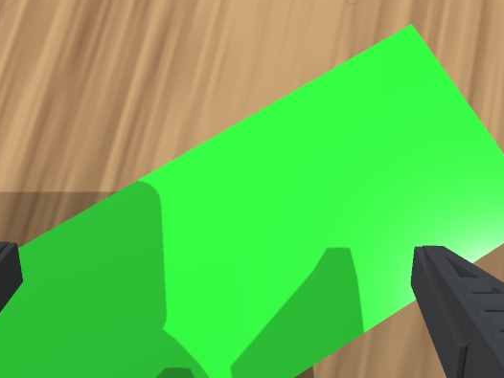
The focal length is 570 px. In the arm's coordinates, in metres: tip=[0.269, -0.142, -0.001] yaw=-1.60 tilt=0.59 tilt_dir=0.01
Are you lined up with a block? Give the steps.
Block: at (266, 234)
Going straight down, the gripper lands at: (234, 269)
Gap right in the image ≈ 0.008 m
Gap up in the image ≈ 0.008 m
Image right, in the arm's axes = (cos(yaw), sin(yaw)) = (cos(-1.60), sin(-1.60)) = (-0.029, -1.000)
Image up, in the arm's axes = (-sin(yaw), cos(yaw)) = (1.000, -0.029)
Move = gap right × image right + gap up × image up = 0.008 × (-0.029, -1.000) + 0.008 × (1.000, -0.029) = (0.008, -0.008) m
Goal = tip + move = (0.269, -0.142) + (0.008, -0.008) = (0.277, -0.150) m
Distance to move = √(0.008² + (-0.008)²) = 0.011 m
Lined up (within 0.02 m)? 0.011 < 0.02, so yes
